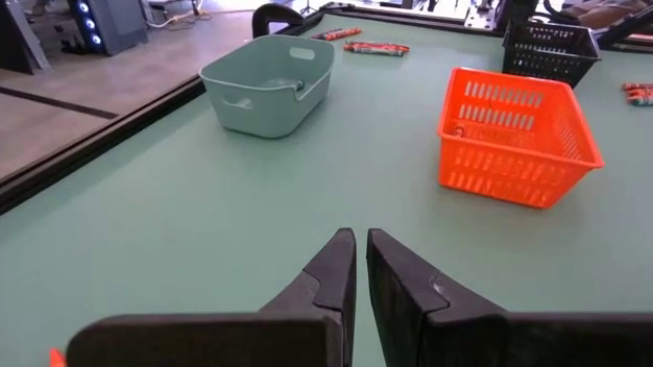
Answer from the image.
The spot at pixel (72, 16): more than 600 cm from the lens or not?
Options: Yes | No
No
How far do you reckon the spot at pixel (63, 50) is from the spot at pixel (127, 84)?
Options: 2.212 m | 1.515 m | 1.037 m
1.037 m
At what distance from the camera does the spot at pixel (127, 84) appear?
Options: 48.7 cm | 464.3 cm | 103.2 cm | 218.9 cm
218.9 cm
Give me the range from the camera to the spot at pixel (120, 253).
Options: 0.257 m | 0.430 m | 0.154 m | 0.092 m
0.257 m
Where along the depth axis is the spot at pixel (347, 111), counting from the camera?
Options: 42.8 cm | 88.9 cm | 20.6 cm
42.8 cm
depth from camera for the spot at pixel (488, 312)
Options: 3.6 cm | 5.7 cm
5.7 cm
